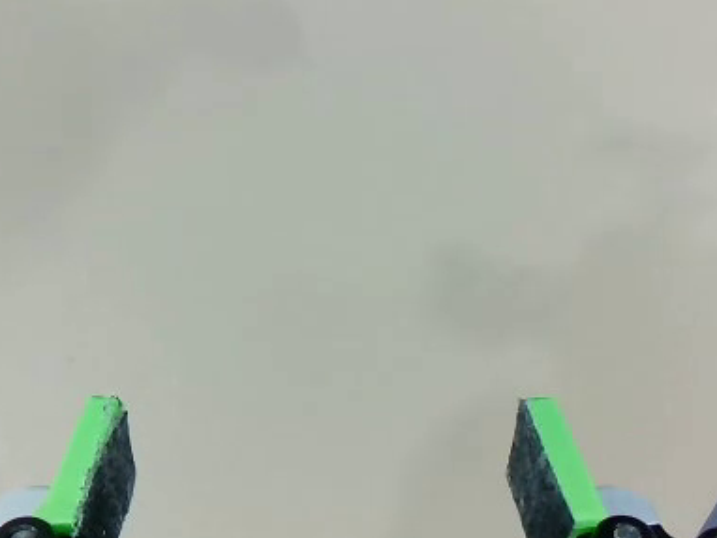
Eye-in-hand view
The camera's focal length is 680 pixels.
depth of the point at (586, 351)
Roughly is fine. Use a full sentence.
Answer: The depth of the point at (586, 351) is 40 cm.
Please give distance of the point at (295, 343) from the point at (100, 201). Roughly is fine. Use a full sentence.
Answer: The Euclidean distance from the point at (295, 343) to the point at (100, 201) measures 14 cm.
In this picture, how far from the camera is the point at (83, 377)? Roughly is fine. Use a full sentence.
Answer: Along the camera's viewing axis, the point at (83, 377) is 38 cm out.
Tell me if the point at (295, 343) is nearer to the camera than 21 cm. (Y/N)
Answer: N
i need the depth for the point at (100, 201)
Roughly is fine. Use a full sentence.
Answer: Relative to the camera, the point at (100, 201) sits at a depth of 38 cm.
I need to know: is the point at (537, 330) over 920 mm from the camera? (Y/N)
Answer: N
